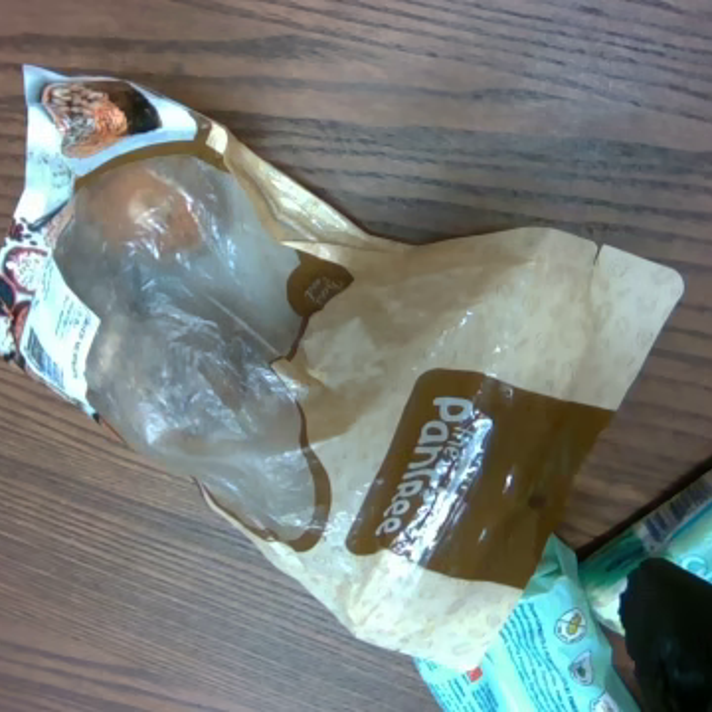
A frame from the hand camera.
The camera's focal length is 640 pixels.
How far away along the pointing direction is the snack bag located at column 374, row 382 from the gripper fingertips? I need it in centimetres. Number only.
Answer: 8.7
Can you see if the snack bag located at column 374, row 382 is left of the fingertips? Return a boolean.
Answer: false
